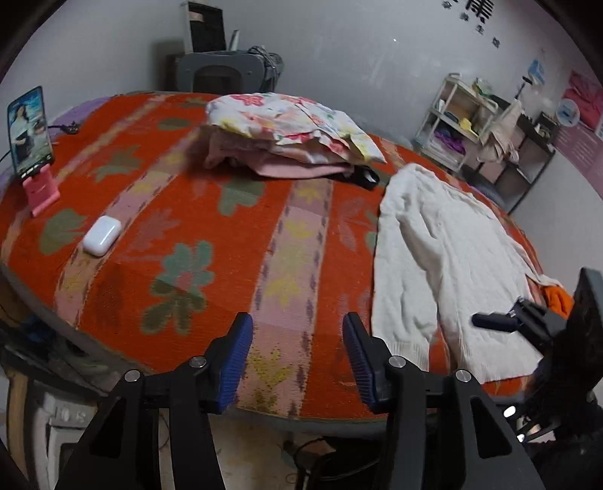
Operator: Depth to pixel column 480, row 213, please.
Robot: about 528 millimeters
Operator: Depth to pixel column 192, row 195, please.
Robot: about 285 millimeters
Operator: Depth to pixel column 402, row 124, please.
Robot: about 1168 millimeters
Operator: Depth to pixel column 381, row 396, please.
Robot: about 65 millimeters
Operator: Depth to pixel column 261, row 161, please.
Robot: about 328 millimeters
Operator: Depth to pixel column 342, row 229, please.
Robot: about 319 millimeters
